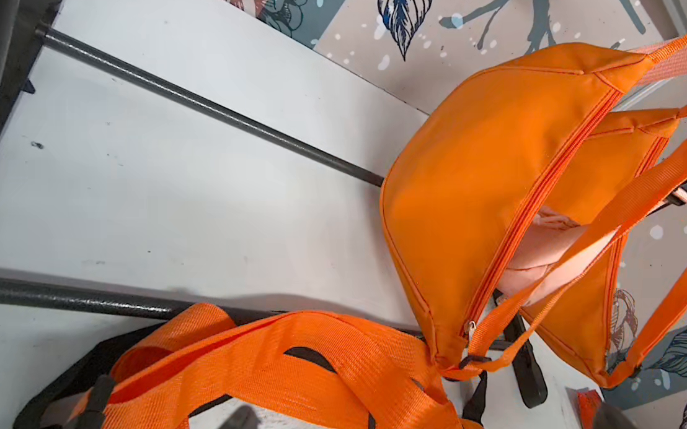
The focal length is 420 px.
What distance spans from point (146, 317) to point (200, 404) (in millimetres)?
64

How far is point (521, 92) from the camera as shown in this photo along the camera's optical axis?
1.150ft

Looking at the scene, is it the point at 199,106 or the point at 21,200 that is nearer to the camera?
the point at 21,200

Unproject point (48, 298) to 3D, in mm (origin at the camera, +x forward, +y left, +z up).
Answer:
(278, 163, -43)

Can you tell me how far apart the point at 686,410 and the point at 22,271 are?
845 mm

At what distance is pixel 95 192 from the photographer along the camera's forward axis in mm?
334

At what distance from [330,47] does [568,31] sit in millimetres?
417

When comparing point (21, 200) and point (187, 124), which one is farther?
point (187, 124)

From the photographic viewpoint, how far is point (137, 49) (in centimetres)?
41.2

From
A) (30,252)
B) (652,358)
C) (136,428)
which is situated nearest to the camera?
(136,428)

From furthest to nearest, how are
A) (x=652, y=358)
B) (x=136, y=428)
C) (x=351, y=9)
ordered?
(x=652, y=358), (x=351, y=9), (x=136, y=428)

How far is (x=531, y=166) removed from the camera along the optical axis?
1.083 feet

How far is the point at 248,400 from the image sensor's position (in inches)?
12.65

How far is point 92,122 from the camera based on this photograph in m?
0.356

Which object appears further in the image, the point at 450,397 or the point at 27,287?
the point at 450,397

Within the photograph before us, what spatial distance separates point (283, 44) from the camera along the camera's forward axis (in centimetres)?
56.1

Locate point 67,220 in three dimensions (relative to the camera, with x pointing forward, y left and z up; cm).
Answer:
(31.5, 17.6, -0.2)

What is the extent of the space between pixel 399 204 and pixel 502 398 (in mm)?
274

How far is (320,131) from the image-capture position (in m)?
0.524

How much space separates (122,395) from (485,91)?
349 mm

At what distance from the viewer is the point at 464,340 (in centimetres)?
36.6

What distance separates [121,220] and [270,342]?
0.135m

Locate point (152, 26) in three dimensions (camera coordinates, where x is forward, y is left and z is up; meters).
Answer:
(0.437, 0.180, 0.172)
